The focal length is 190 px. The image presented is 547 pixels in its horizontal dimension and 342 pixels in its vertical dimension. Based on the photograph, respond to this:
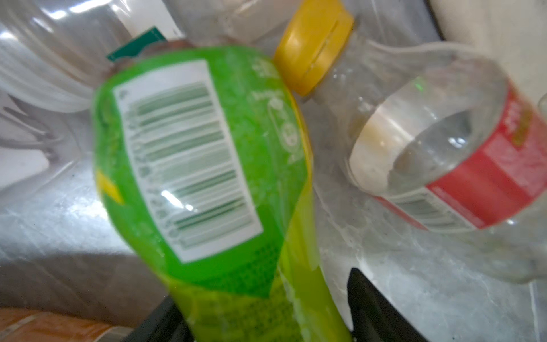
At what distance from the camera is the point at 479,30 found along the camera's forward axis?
0.337ft

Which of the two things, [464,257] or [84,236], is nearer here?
[84,236]

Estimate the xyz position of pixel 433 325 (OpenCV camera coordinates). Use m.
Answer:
(0.129, 0.117, 0.154)

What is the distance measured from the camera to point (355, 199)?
122 millimetres

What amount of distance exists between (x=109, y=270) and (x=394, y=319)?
0.440 ft

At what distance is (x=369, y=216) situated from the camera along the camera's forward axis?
4.95 inches

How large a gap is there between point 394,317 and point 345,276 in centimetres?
7.5

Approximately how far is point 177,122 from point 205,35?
67 mm

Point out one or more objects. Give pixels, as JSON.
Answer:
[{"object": "green-labelled bottle", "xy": [189, 159]}, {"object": "red-labelled bottle", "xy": [444, 142]}]

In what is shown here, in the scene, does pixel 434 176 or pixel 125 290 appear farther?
pixel 125 290

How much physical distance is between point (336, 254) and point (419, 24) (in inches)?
5.38

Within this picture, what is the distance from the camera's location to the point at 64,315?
104 millimetres

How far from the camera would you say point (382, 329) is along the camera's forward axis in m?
0.061

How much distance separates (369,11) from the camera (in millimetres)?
102

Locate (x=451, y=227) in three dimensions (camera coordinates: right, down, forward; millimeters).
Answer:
(66, 20, 71)

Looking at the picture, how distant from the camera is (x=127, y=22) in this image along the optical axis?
0.280 ft

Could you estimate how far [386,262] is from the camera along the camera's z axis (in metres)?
0.135

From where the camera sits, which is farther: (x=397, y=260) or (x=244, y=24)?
(x=397, y=260)
